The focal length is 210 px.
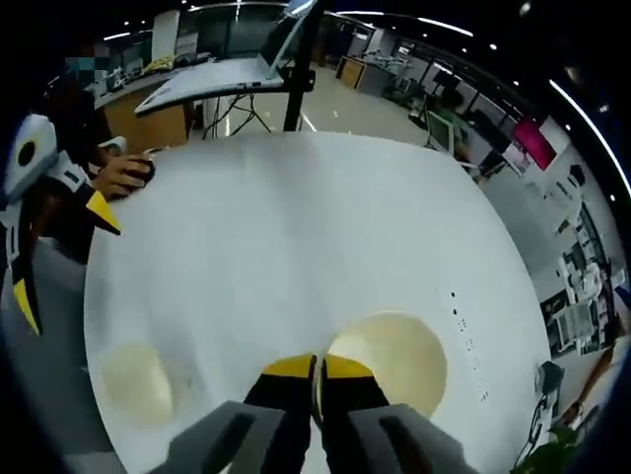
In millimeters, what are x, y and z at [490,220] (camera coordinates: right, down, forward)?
(615, -115, 538)

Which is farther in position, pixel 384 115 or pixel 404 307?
pixel 384 115

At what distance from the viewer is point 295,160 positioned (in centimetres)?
39.3

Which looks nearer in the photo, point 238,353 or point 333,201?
point 238,353

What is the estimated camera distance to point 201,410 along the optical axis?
156 millimetres

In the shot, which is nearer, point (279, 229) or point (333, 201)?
point (279, 229)

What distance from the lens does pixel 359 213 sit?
35.6cm

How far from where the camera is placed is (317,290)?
267mm

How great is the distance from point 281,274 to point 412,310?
203 millimetres

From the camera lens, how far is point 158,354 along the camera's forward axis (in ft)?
0.564

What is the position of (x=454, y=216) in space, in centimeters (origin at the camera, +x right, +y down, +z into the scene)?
(36.0, -9.5, 45.3)

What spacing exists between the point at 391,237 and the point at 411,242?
0.148ft

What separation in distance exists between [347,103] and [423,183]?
3065 mm

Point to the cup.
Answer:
(389, 355)

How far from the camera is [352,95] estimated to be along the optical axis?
300.8 cm

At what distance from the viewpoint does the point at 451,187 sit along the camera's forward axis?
0.539 m

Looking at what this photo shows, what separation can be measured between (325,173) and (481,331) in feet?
1.498

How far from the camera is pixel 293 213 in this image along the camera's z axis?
0.321m
